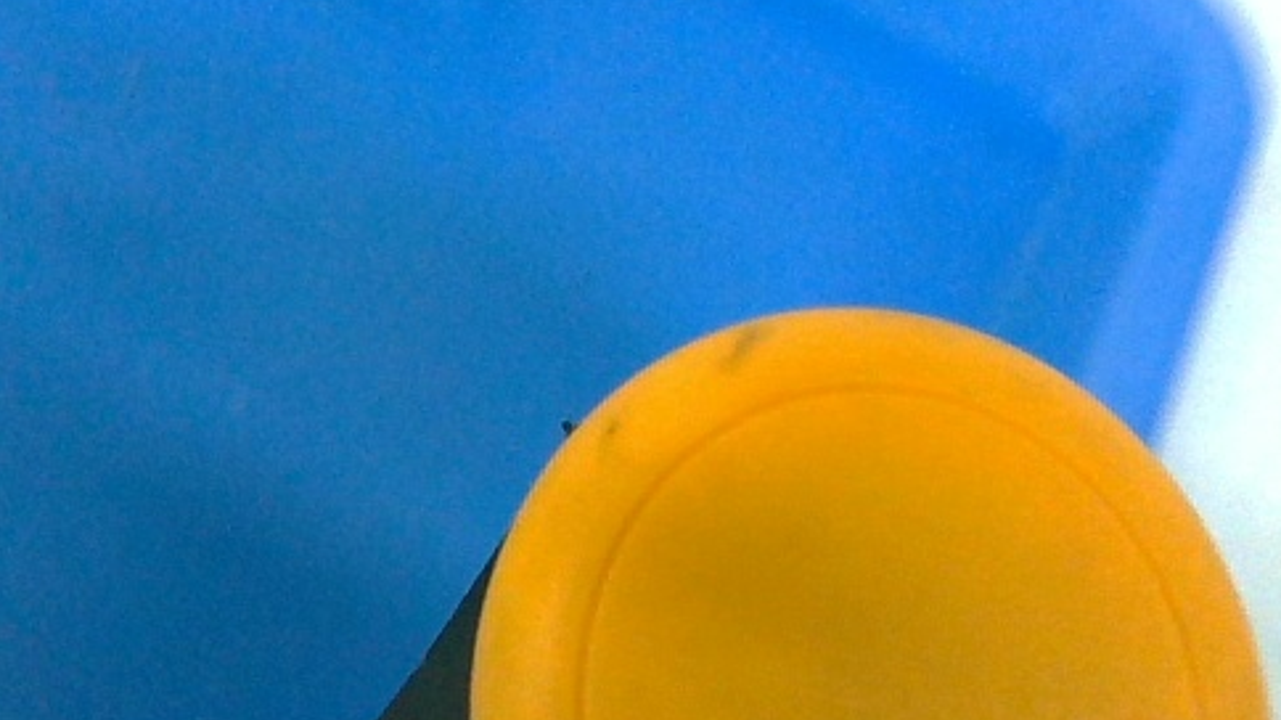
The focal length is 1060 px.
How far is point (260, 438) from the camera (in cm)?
17.5
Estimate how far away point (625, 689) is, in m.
0.061
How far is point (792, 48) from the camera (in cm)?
22.6
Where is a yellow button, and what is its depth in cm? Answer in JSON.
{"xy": [853, 588], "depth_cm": 6.3}
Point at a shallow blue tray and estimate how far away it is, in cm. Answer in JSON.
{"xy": [223, 234], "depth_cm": 19.2}
